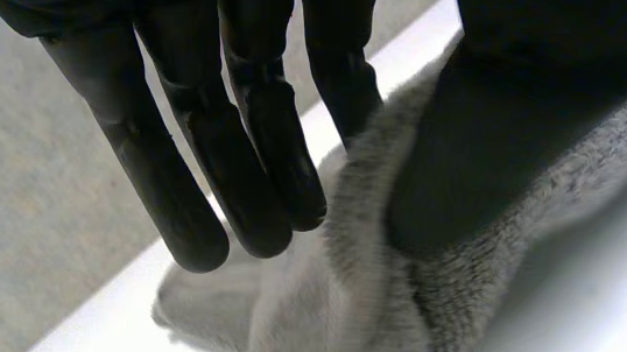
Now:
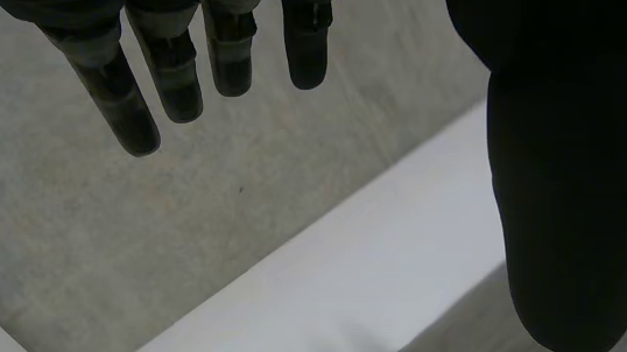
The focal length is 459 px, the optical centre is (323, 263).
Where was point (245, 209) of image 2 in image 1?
[120, 202]
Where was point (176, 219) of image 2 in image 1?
[48, 219]
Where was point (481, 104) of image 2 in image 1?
hidden
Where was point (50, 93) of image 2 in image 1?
out of view
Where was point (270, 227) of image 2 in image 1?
[149, 218]
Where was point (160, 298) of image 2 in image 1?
[43, 299]
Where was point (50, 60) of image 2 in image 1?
out of view
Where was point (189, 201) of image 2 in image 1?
[59, 200]
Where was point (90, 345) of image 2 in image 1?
out of view
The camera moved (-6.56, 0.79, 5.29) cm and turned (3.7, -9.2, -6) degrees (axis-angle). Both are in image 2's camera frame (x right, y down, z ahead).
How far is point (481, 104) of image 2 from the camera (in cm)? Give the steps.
Same point in image 1: hidden, so can't triangulate
Depth by eye ≈ 70.3 cm
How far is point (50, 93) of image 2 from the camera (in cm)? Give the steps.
Same point in image 1: out of view, so can't triangulate
Depth by eye ≈ 55.6 cm
